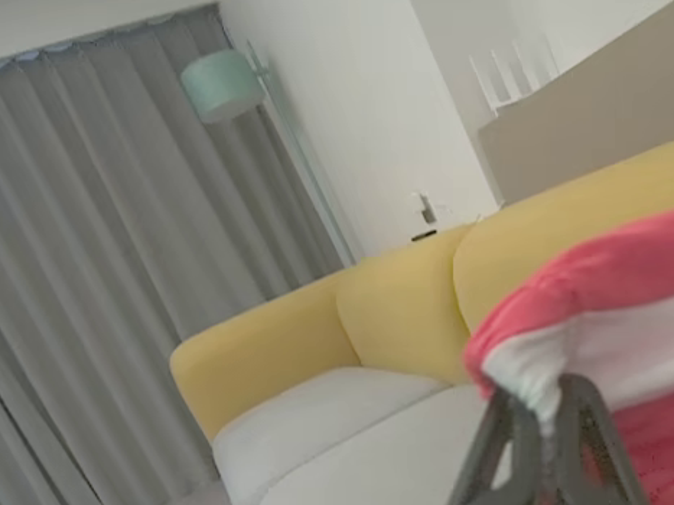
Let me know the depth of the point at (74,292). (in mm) 3488
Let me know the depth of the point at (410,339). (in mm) 1989
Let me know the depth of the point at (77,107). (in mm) 3598
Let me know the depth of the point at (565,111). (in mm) 1492
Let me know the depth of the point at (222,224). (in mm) 3665
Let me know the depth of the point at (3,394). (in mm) 3376
